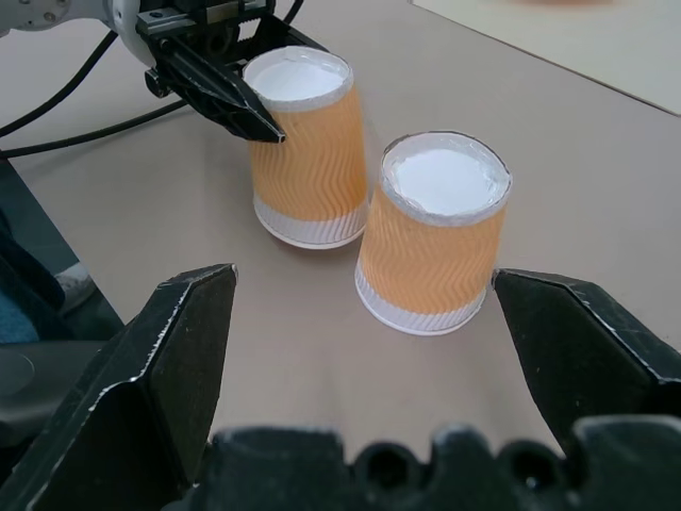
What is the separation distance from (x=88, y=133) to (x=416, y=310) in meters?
0.280

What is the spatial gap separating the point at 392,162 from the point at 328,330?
0.314 feet

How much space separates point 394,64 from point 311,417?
0.313 meters

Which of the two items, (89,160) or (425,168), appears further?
(89,160)

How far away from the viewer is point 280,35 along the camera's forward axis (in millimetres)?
246

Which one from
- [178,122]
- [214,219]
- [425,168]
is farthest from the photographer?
[178,122]

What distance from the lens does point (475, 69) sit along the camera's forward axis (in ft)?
1.214

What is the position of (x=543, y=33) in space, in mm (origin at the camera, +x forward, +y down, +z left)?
(406, -214, -203)

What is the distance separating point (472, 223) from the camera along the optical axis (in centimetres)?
17.2

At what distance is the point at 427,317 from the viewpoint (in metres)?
0.219

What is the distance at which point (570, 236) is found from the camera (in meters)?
0.256

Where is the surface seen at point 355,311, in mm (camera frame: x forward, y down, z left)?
(232, 32, -12)

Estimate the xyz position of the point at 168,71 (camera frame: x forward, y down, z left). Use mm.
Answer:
(205, -89, 82)

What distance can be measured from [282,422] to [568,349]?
153mm

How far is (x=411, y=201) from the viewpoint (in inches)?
6.77

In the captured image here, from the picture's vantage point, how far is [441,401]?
201 mm

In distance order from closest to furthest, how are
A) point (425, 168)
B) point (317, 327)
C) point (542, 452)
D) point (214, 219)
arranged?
1. point (542, 452)
2. point (425, 168)
3. point (317, 327)
4. point (214, 219)

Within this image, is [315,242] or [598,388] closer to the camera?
[598,388]

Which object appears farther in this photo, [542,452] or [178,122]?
[178,122]

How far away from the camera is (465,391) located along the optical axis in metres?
0.203

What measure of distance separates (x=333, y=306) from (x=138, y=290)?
0.114 metres

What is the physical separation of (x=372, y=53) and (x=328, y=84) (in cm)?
22.2

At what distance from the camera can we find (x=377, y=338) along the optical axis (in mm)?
222
